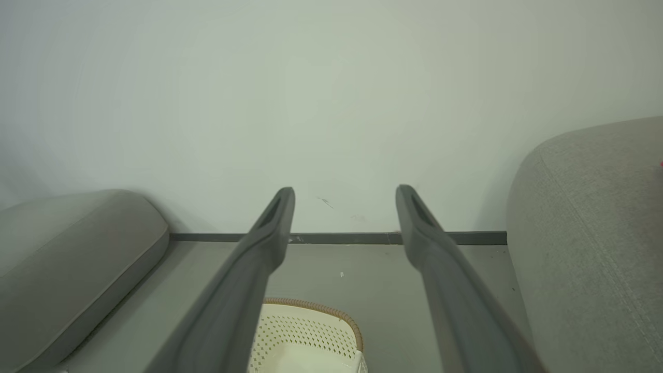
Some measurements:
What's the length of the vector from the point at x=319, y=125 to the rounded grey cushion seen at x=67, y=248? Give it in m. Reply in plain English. I'd say 0.845 meters.
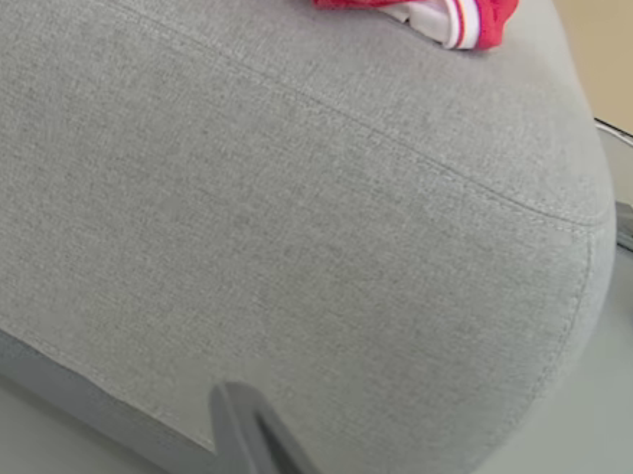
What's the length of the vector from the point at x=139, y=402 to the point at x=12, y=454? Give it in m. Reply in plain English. I'd say 0.131 meters.
